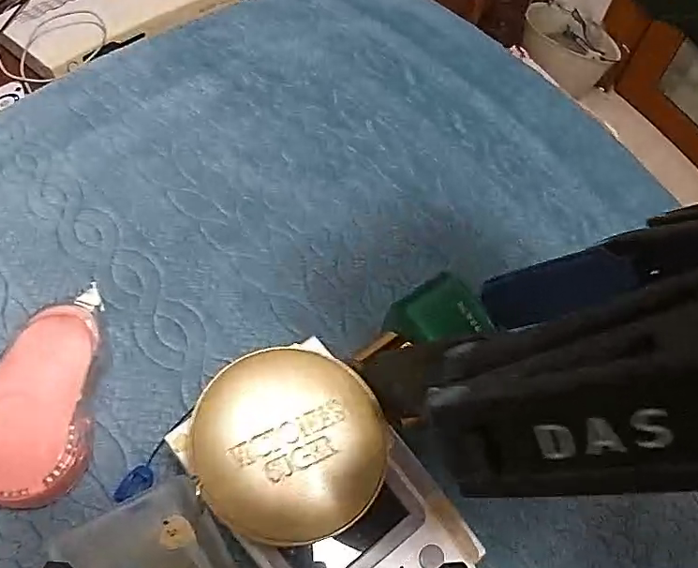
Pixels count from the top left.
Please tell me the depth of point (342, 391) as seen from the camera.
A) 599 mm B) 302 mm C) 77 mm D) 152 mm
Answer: D
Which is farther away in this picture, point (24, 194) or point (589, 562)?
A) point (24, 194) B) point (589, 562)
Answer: A
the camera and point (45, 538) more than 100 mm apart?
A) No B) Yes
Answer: B
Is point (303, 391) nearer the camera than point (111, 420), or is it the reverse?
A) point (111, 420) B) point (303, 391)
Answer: B
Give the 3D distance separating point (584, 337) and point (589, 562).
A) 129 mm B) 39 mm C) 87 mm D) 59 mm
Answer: A
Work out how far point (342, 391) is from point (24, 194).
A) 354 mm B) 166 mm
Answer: B
